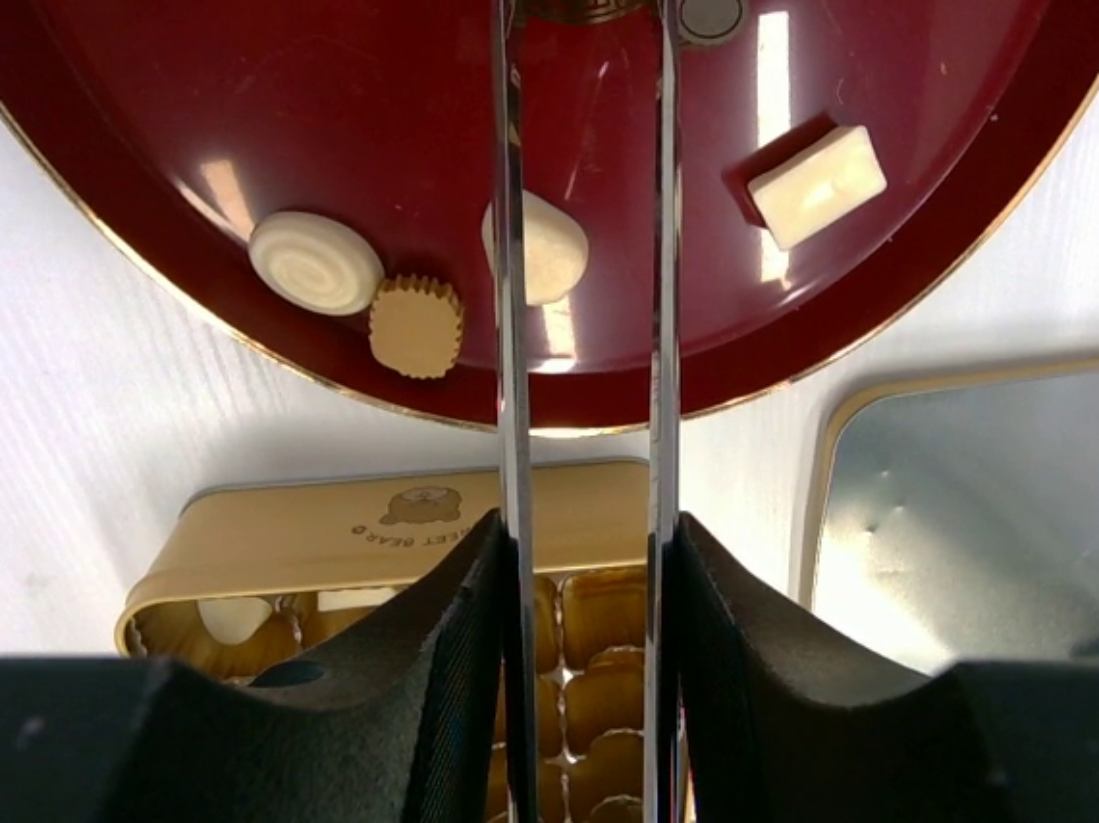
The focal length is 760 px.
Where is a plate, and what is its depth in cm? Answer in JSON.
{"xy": [193, 106], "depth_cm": 20.4}
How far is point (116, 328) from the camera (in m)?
0.233
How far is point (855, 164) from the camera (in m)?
0.217
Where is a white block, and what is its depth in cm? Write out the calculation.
Position in the image: (831, 176)
Endpoints: (764, 219), (874, 151)
Size in the image = sqrt((874 - 764)^2 + (219 - 151)^2) = 129 px
Physical size: about 3.6 cm
Distance = focal length * physical size / size in the image = 760 * 3.6 / 129 = 21.2 cm
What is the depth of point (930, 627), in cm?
34.5
